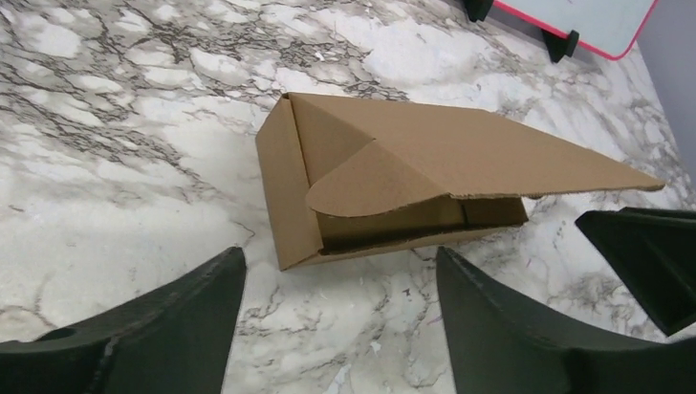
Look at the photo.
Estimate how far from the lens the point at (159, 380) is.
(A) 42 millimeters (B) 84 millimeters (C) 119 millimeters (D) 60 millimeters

(B) 84 millimeters

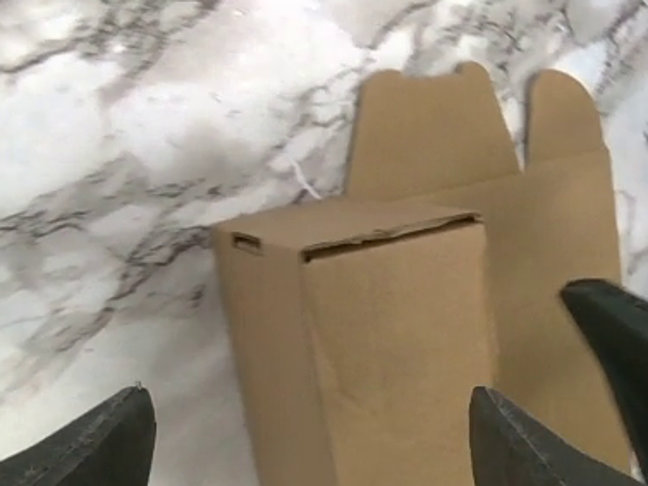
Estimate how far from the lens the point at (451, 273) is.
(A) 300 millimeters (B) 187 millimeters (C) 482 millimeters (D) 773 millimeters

(B) 187 millimeters

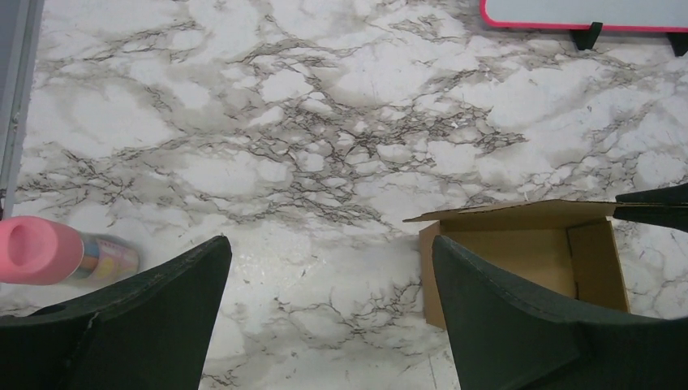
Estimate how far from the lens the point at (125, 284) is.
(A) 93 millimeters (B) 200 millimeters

(A) 93 millimeters

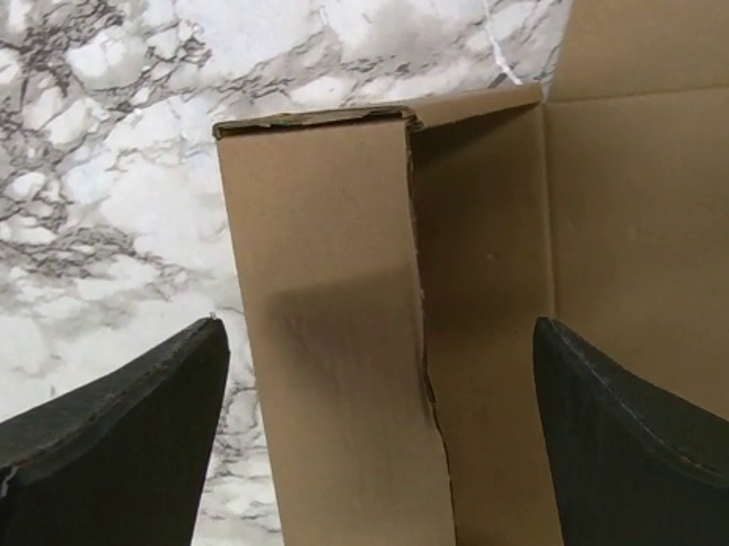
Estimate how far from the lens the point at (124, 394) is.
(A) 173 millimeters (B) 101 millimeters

(B) 101 millimeters

